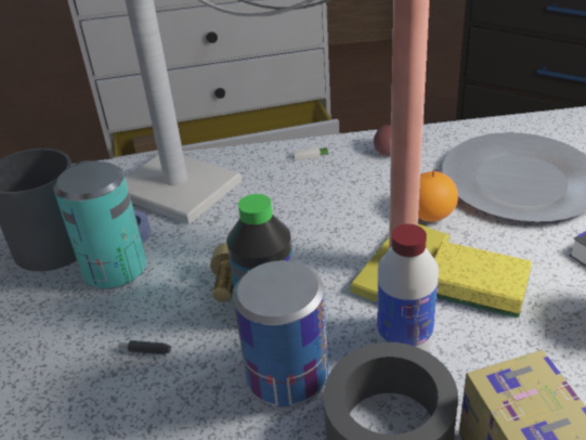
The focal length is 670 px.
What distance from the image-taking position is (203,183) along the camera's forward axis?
85.5 centimetres

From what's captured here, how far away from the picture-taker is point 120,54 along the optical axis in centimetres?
158.9

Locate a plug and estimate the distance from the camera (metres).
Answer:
(145,347), 0.652 metres

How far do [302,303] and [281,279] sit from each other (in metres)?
0.035

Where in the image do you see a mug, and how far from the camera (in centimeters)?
(30, 209), 71.7 centimeters

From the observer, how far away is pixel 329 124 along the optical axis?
1.694 metres

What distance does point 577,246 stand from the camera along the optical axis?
70.5 cm

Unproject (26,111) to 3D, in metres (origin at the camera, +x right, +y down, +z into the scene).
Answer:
(-0.925, -0.383, 2.461)

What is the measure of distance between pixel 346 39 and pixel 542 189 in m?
2.091

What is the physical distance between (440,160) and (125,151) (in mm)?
1122

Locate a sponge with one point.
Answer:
(482, 279)

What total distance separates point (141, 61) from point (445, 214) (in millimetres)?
380

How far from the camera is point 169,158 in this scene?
83.1 cm

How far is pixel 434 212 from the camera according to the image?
0.756 metres

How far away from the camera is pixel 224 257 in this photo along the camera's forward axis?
2.335ft

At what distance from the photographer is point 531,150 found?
88.1 cm

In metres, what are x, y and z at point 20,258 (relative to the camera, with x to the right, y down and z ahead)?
(-0.291, 0.041, 0.762)

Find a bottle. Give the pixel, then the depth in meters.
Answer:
(407, 289), 0.573 meters
